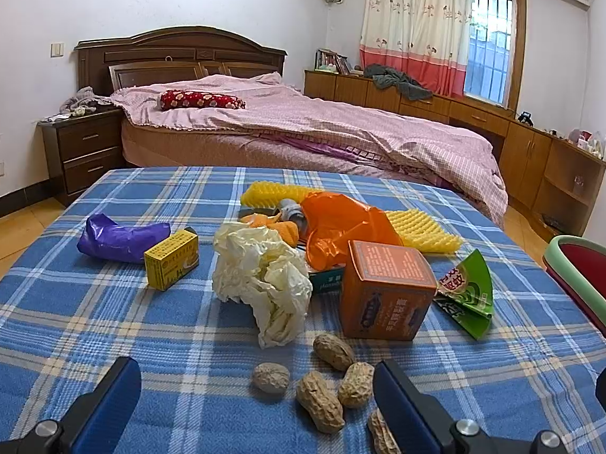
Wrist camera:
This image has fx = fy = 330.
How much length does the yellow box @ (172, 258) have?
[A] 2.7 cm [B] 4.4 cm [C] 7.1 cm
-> B
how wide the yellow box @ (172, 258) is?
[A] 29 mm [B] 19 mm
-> A
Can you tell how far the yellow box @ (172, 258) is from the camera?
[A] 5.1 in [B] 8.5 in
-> B
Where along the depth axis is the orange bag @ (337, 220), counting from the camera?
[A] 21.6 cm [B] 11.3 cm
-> A
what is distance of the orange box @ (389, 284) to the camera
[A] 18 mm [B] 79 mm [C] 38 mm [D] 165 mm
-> D
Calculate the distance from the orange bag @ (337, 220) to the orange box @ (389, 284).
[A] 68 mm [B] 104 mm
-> A
